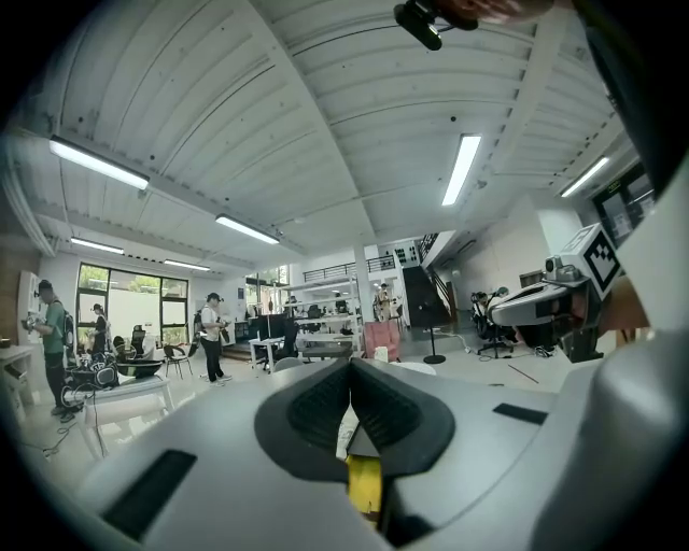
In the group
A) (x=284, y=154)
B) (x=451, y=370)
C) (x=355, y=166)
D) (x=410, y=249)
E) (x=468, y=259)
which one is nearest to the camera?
(x=284, y=154)

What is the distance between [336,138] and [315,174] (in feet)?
1.93

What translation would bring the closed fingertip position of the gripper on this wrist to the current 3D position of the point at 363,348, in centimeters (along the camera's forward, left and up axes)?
(326.6, -34.4, -148.4)

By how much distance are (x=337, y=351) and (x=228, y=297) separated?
15.212 ft

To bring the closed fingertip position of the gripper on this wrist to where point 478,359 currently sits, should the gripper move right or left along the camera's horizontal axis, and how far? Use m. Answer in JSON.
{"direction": "right", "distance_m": 2.195}

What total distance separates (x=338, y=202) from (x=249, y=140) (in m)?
1.56

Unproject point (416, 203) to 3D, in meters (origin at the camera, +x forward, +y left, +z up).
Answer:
(2.682, -1.248, 1.340)

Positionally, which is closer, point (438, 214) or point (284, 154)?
point (284, 154)

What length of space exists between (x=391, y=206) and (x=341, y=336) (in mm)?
2691

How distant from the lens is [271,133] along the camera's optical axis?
47.43 inches

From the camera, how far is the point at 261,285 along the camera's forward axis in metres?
5.13

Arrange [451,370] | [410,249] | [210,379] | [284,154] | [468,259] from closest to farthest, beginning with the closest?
1. [284,154]
2. [451,370]
3. [210,379]
4. [468,259]
5. [410,249]

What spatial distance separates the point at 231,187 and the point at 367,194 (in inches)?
76.52

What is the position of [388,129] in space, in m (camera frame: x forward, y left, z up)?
(1.303, -0.418, 1.518)

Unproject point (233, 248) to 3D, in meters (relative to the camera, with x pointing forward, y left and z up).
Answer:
(3.471, 2.776, 0.723)

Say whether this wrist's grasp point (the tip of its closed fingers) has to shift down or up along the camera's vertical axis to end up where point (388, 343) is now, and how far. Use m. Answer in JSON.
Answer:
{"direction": "down", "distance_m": 1.238}

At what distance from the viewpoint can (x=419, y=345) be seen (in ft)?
10.46

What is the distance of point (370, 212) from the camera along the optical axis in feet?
9.52

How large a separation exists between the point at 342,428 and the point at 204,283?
5882mm

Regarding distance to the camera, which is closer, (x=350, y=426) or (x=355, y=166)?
(x=350, y=426)

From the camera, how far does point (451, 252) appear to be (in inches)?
197.26

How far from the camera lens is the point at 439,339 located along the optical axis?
3047 mm

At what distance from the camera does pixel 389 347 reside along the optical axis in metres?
2.89

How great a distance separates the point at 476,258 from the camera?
441.5 centimetres

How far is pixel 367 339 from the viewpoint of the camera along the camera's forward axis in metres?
3.09

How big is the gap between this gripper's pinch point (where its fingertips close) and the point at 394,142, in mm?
2121

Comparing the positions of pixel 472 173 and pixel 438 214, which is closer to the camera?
pixel 472 173
